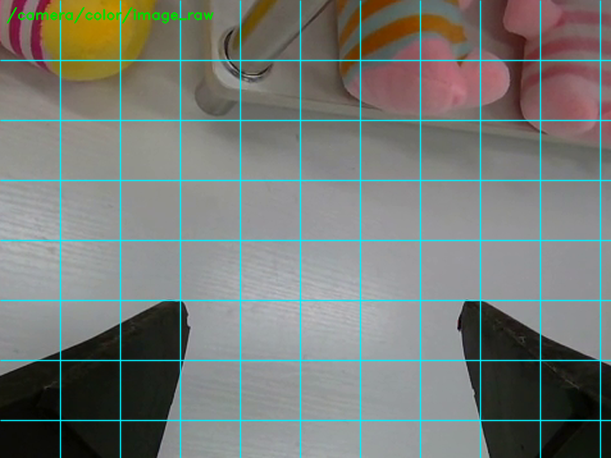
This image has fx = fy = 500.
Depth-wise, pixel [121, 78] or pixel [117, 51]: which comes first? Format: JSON {"result": "pixel [117, 51]"}
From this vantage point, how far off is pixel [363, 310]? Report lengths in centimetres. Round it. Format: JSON {"result_cm": 36}
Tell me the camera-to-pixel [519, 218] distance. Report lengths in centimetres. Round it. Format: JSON {"result_cm": 45}
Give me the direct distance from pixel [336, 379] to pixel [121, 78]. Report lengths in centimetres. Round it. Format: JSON {"result_cm": 24}
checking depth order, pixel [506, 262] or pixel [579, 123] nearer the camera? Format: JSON {"result": "pixel [579, 123]"}
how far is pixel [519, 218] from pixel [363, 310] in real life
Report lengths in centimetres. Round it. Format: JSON {"result_cm": 19}
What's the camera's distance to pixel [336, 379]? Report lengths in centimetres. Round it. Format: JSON {"result_cm": 35}
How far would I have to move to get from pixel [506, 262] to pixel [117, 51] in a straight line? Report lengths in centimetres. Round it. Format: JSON {"result_cm": 35}
